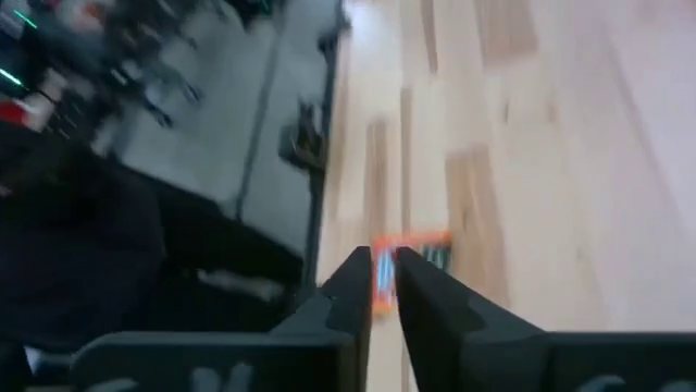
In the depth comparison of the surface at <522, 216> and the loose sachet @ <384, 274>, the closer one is the surface at <522, 216>.
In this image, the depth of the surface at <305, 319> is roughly 0.06 m.
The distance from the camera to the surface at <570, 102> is 0.26 m.
